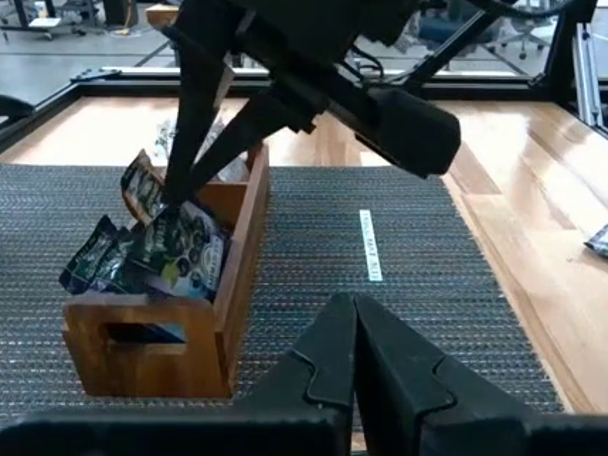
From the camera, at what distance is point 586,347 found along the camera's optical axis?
0.277 meters

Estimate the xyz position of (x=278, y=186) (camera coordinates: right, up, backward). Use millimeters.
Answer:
(-26, 42, -469)

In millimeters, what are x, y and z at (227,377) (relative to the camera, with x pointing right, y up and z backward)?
(-42, -83, -252)

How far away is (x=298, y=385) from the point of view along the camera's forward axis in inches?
2.46

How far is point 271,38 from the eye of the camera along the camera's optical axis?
20.7 centimetres

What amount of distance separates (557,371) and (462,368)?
0.240m

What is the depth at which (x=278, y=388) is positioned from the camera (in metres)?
0.062

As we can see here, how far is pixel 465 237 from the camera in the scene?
0.386m

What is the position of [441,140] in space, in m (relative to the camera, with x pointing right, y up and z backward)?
(0.063, 0.040, -0.209)

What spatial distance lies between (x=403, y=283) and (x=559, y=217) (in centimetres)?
18.8

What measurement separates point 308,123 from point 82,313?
0.147 metres

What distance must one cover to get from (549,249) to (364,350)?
1.127ft

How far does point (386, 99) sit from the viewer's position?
20.5cm

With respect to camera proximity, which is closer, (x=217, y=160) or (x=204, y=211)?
(x=217, y=160)

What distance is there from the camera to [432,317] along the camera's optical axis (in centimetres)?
30.3

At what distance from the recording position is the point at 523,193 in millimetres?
454

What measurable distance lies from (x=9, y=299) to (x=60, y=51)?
3603 millimetres

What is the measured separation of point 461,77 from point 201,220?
0.605 metres

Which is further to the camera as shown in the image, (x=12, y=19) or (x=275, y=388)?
(x=12, y=19)

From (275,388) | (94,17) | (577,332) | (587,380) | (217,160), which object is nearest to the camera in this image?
(275,388)

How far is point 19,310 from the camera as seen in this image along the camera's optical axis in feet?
1.023

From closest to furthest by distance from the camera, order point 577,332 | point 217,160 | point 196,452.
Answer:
point 196,452 < point 217,160 < point 577,332

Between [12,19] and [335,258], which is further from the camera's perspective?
[12,19]
